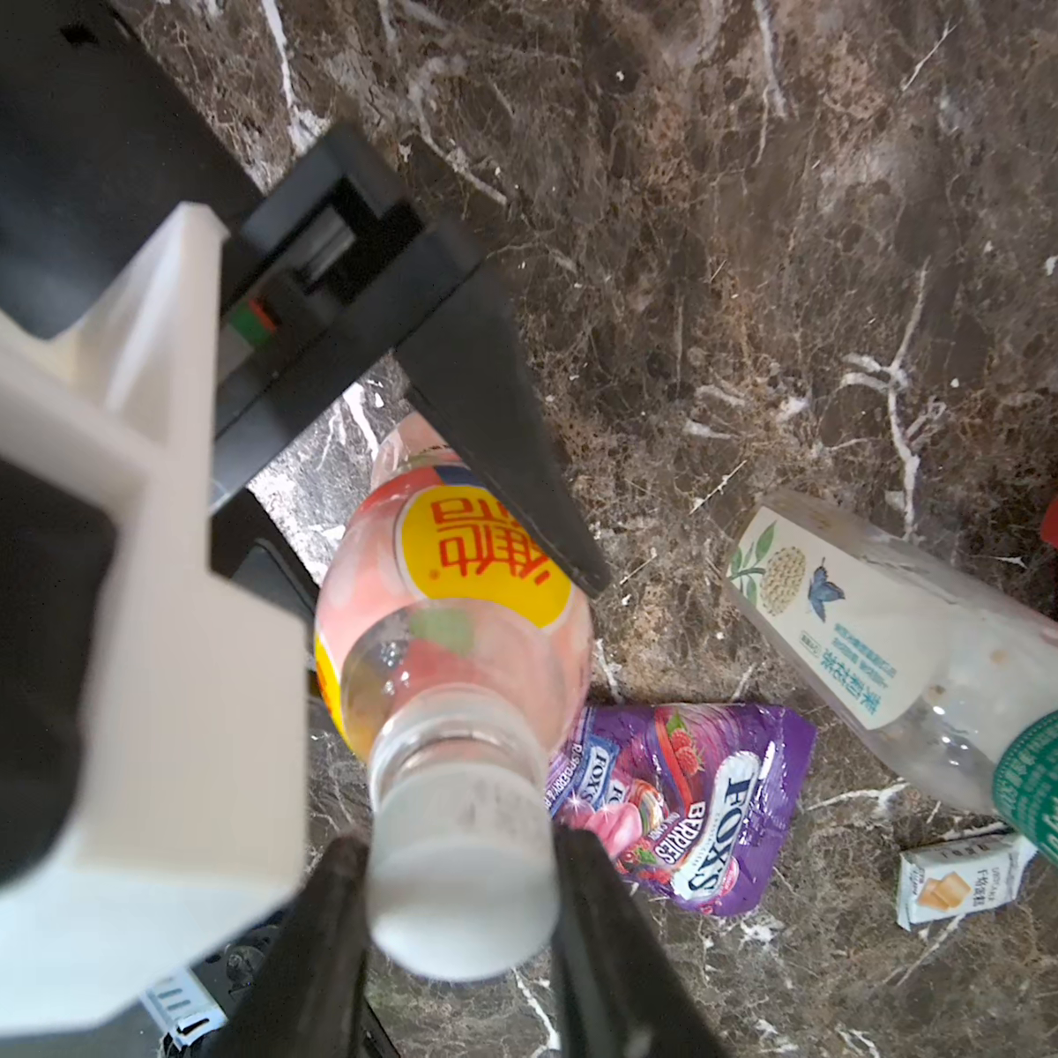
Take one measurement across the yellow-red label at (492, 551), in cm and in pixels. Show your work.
True size ≈ 3.7 cm
Endpoints: (399, 527), (560, 570)
Apparent size = √((560 − 399)² + (570 − 527)²) = 167 px
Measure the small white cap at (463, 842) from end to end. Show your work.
True size ≈ 3.1 cm
Endpoints: (463, 762), (463, 980)
Apparent size = 980 − 762 = 218 px
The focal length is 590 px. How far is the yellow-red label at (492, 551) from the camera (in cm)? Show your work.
Distance = focal length × true size / apparent size = 590 × 3.7 / 167 = 13.1 cm
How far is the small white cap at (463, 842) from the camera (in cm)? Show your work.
Distance = focal length × true size / apparent size = 590 × 3.1 / 218 = 8.4 cm
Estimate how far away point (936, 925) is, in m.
0.396
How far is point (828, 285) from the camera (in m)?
0.265
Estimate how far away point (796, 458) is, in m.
0.290
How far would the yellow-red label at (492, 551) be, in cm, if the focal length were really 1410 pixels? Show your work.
Distance = focal length × true size / apparent size = 1410 × 3.7 / 167 = 31.2 cm
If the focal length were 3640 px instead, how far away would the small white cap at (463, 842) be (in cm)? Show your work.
Distance = focal length × true size / apparent size = 3640 × 3.1 / 218 = 51.8 cm
